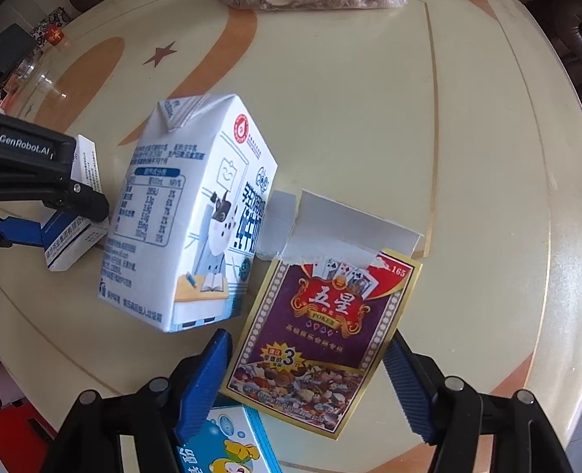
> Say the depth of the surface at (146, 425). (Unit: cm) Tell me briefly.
Along the camera's viewing axis, the surface at (146, 425) is 4.9 cm out.
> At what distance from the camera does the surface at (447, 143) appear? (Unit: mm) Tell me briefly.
From the lens, the surface at (447, 143) is about 140 mm away.
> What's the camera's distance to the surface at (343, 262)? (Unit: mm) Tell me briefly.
The surface at (343, 262) appears at a camera distance of 110 mm.
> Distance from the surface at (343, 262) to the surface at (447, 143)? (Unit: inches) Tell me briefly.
The surface at (343, 262) lies at a distance from the surface at (447, 143) of about 4.3 in.
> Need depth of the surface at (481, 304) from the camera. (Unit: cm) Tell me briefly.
The camera sees the surface at (481, 304) at a depth of 11.9 cm.
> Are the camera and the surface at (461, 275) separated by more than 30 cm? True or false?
false
